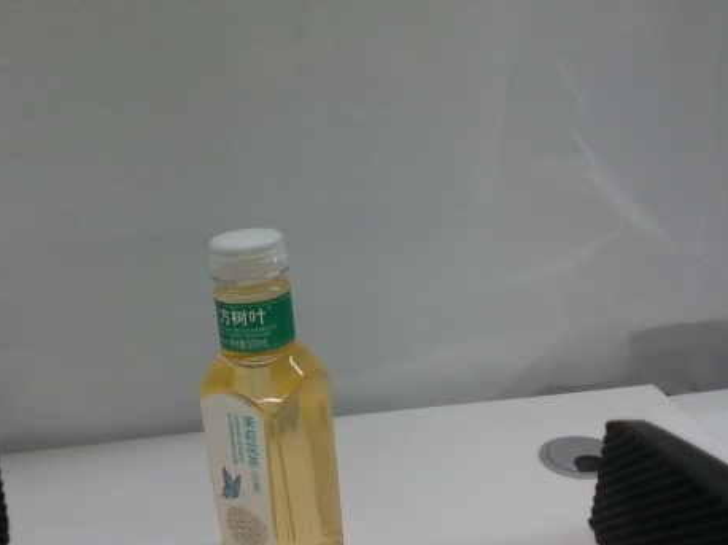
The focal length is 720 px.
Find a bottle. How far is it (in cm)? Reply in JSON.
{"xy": [264, 394], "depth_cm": 35.5}
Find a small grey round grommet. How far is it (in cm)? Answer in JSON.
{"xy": [571, 453], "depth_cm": 50.8}
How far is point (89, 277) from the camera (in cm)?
58.2
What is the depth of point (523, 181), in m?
0.579
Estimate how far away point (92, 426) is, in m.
0.626
